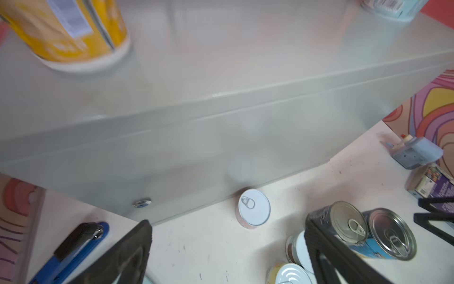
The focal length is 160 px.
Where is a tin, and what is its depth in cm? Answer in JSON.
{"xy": [253, 211], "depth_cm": 35.7}
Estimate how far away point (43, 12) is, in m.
0.090
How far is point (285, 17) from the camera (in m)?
0.203
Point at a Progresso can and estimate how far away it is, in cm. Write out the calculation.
Position in the image: (390, 243)
Endpoints: (378, 258), (397, 214)
Span in the image = sqrt((397 - 378)**2 + (258 - 214)**2) = 48 px
Physical span ~ 9.1 cm
Distance from the camera = focal length * physical span / span in the image = 160 * 9.1 / 48 = 30.3 cm
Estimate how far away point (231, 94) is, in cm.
12.7
